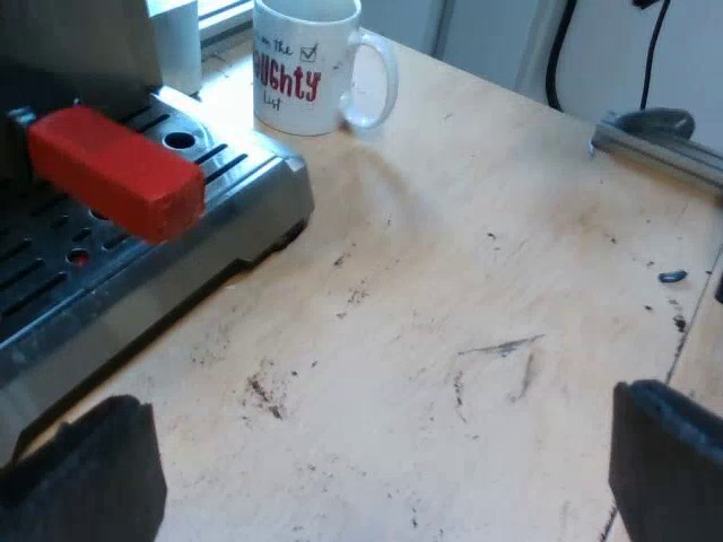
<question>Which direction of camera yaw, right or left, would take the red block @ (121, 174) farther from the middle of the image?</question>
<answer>Right.</answer>
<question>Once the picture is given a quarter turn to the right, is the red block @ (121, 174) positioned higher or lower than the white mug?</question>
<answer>Higher.</answer>
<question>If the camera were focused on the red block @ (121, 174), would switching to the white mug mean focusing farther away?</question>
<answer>Yes.</answer>
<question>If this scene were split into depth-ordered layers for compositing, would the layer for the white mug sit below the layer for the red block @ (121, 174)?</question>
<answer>Yes.</answer>
